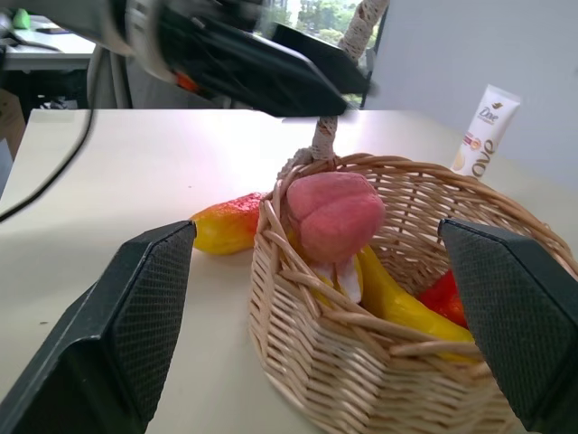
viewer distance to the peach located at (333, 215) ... 23.3 centimetres
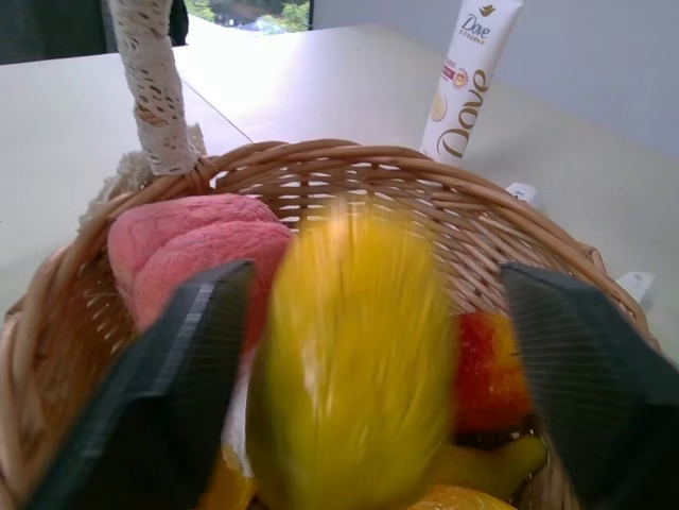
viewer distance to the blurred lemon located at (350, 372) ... 8.1 centimetres
